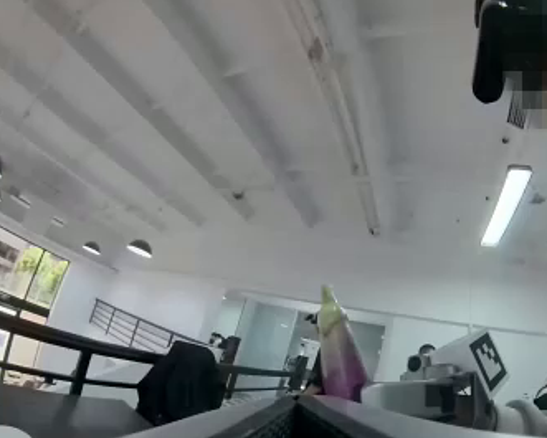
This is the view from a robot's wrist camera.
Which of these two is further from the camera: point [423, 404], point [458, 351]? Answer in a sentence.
Looking at point [423, 404] and point [458, 351], the one further back is point [458, 351].

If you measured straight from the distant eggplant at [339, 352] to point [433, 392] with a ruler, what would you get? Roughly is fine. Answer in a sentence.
Going straight from the distant eggplant at [339, 352] to point [433, 392] covers 9 cm.

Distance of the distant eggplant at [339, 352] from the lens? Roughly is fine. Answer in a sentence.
The image puts the distant eggplant at [339, 352] at a depth of 19 cm.

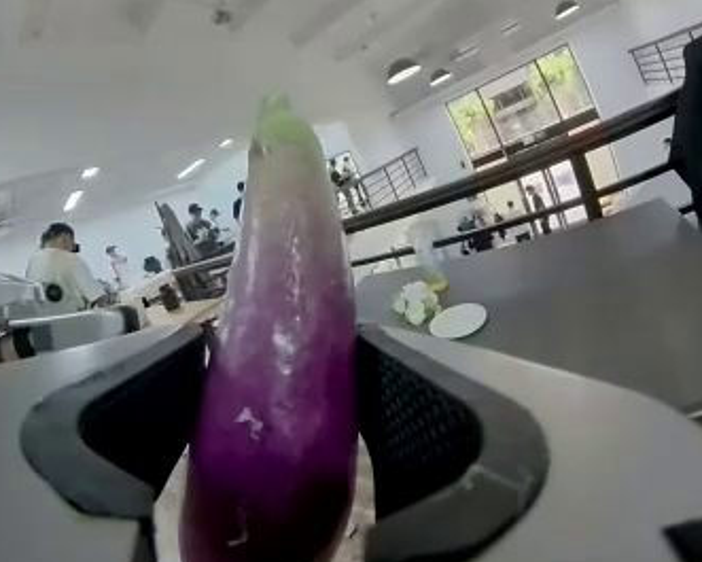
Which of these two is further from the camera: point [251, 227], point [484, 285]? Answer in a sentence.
Looking at point [251, 227] and point [484, 285], the one further back is point [484, 285].

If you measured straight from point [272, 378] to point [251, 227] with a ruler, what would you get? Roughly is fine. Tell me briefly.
Going straight from point [272, 378] to point [251, 227] covers 4 cm.

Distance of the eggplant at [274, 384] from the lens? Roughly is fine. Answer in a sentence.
The image puts the eggplant at [274, 384] at a depth of 9 cm.

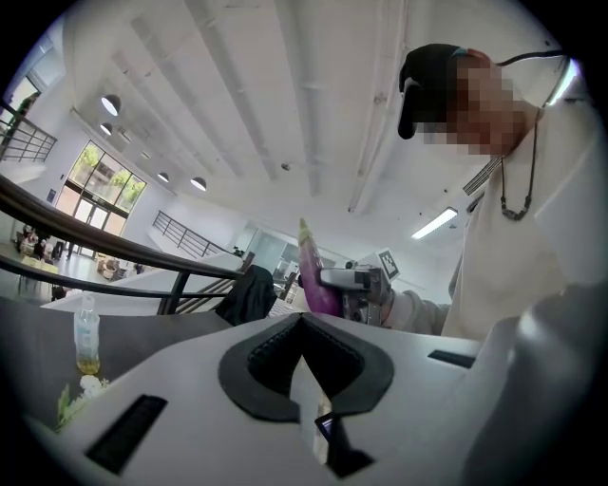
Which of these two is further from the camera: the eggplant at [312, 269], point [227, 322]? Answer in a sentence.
Looking at the eggplant at [312, 269] and point [227, 322], the one further back is point [227, 322].

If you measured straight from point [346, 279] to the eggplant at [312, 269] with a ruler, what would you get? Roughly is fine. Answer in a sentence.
Going straight from point [346, 279] to the eggplant at [312, 269] covers 6 cm.

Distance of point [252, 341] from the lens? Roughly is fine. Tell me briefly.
The image puts point [252, 341] at a depth of 7 cm.

